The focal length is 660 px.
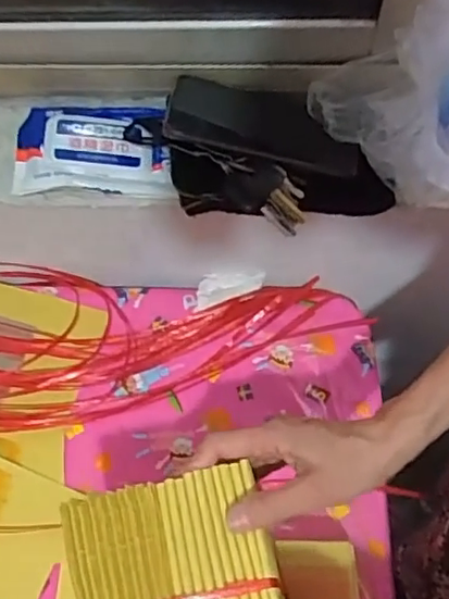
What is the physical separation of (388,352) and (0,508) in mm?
507

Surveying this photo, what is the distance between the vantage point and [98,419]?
0.633m

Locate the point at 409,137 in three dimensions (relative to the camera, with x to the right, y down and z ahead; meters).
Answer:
(0.153, -0.135, 0.564)

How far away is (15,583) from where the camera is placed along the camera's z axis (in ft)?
1.858

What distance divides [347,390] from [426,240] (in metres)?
0.159

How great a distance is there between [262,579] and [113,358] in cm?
30.9

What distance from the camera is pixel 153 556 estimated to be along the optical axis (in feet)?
1.379

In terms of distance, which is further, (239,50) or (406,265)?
(406,265)

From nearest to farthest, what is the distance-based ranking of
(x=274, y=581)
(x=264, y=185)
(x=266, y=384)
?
(x=274, y=581) < (x=264, y=185) < (x=266, y=384)

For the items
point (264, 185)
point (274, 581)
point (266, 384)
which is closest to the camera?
point (274, 581)

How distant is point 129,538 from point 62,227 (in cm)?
32.4

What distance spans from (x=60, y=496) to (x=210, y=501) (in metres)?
0.222

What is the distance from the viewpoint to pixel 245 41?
22.32 inches

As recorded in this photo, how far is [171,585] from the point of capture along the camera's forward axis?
0.411 metres

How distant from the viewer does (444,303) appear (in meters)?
0.723

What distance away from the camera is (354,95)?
0.576 m

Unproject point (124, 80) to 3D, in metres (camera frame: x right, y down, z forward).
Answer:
(-0.093, -0.202, 0.605)

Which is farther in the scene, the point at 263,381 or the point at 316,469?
the point at 263,381

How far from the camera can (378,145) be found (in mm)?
563

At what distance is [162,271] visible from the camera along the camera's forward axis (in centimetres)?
69.8

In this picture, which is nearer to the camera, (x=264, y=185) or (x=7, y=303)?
(x=264, y=185)

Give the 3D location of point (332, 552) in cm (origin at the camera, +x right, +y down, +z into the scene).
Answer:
(8.5, 20.3, 53.0)

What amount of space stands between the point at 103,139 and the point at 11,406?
27.4 centimetres
